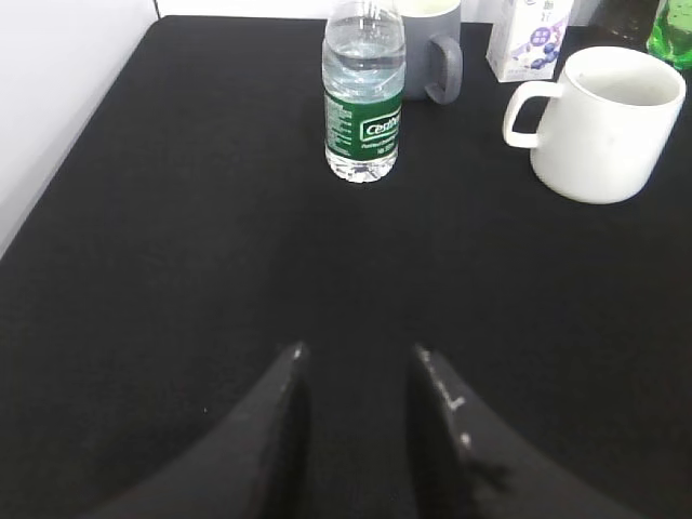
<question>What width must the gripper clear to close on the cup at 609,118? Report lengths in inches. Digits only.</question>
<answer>4.2</answer>
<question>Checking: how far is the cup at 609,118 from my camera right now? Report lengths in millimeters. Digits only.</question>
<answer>365</answer>
